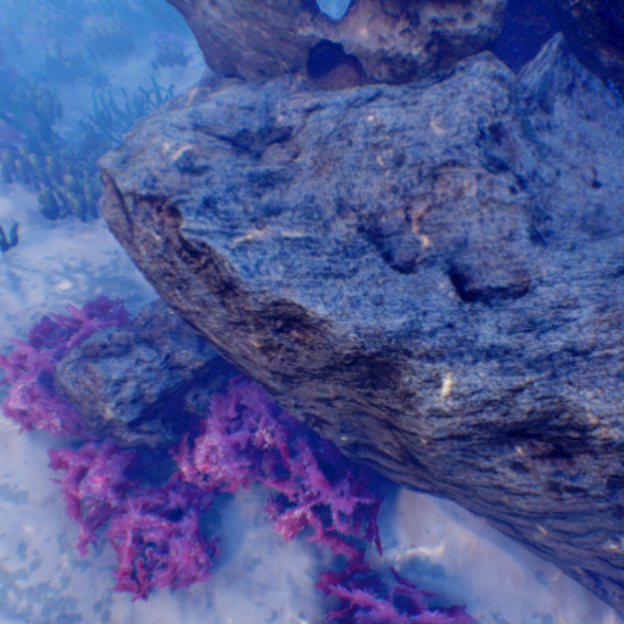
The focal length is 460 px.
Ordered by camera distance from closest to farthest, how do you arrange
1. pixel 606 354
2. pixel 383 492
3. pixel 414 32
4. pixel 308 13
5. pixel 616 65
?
1. pixel 606 354
2. pixel 616 65
3. pixel 414 32
4. pixel 308 13
5. pixel 383 492

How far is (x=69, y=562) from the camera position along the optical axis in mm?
5527

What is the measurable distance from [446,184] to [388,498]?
3.89 m

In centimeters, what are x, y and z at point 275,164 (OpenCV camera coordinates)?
(-34, -138, 445)

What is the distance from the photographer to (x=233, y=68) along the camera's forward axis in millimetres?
5747

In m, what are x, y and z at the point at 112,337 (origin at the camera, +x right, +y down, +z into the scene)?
(-2.47, 0.33, 5.82)

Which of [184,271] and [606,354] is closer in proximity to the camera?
[606,354]

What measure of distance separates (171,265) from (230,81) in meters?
2.83

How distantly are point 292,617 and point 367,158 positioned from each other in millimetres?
5041

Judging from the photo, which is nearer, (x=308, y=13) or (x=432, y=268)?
(x=432, y=268)

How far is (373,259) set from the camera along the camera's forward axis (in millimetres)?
3858

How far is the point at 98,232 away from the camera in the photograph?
8792 millimetres

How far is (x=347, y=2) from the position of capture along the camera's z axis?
12.3m

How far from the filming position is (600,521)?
4.08 meters

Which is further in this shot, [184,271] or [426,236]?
[184,271]

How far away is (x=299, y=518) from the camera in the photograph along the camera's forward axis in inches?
200

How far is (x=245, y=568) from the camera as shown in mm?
5404

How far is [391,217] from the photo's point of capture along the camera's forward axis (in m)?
4.04

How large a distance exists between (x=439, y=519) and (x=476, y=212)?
12.8ft

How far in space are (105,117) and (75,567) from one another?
8.90 meters

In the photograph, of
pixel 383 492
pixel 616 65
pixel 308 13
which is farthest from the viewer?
pixel 383 492

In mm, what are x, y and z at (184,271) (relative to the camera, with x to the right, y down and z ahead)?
(-1171, -366, 4350)

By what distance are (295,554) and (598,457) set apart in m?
3.63
